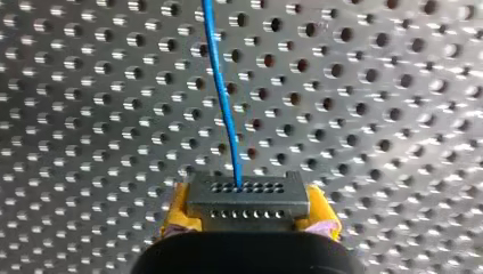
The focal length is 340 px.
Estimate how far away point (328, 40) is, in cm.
19.5
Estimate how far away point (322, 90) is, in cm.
20.5
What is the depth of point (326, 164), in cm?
22.0
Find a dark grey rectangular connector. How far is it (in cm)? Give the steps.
Pixel: (262, 207)
Edge pixels: (187, 201), (308, 201)
Size in pixels = 308 - 187 = 121 px
Actual size ≈ 4.1 cm
Depth = focal length * actual size / size in pixels = 340 * 4.1 / 121 = 11.5 cm
